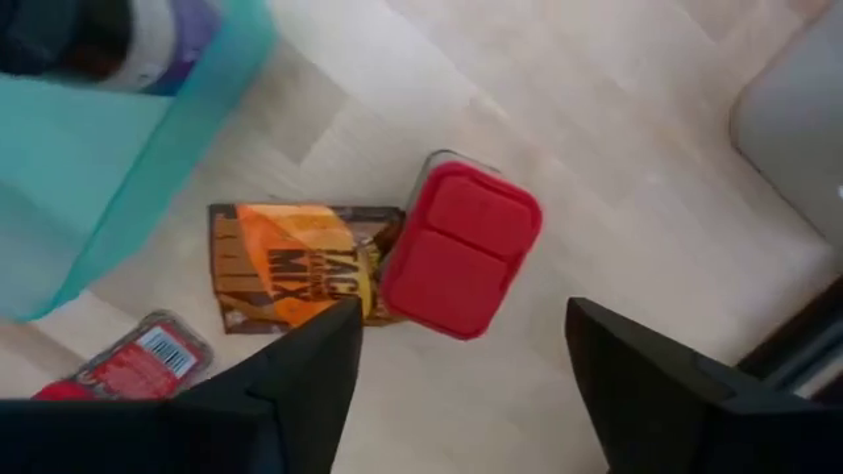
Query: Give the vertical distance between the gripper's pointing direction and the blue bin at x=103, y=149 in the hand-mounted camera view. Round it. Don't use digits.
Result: Up: two centimetres
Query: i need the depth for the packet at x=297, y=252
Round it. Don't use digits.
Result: Twenty-three centimetres
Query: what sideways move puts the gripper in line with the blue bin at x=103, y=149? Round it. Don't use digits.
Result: Left: nineteen centimetres
